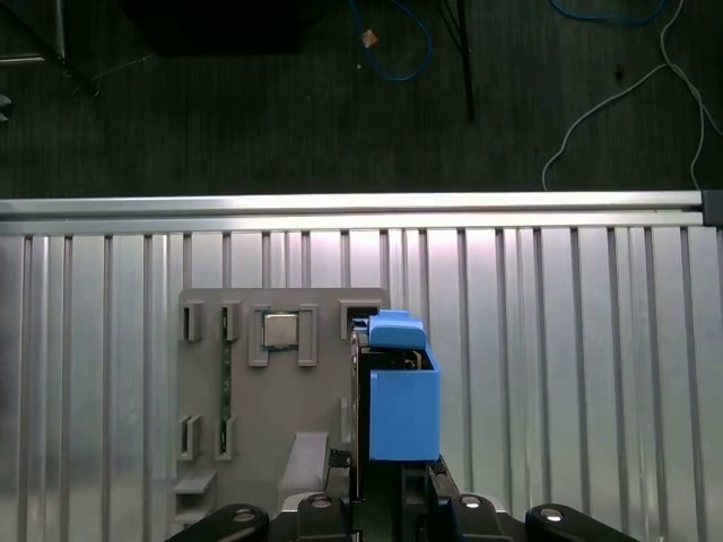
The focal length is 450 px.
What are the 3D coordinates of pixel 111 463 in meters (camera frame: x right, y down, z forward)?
(-0.244, 0.183, 0.430)

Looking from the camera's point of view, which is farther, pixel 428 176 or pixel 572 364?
pixel 428 176

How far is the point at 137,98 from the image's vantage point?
49.34 inches

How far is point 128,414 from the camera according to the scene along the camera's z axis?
0.433 meters

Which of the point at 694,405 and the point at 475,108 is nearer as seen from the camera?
the point at 694,405

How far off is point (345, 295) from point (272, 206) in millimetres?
115

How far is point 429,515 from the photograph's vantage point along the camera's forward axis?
4.79 inches

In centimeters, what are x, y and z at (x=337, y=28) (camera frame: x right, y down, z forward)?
(-7.2, -71.6, 128.4)

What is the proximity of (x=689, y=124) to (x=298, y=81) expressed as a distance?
3.849 feet

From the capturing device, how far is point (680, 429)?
450 mm

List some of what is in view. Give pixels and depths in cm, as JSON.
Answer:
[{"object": "grey fixture tray", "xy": [284, 395], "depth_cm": 43.2}, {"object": "processor chip", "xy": [284, 329], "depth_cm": 42.7}]

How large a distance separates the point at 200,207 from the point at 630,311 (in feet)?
1.479

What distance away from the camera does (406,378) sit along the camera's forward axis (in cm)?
12.2

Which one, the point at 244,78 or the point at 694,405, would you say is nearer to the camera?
the point at 694,405

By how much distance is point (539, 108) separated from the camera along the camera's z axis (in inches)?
51.49

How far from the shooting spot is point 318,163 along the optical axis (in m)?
1.260

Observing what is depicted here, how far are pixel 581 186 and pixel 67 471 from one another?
1.351 m

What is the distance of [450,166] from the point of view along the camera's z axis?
50.38 inches
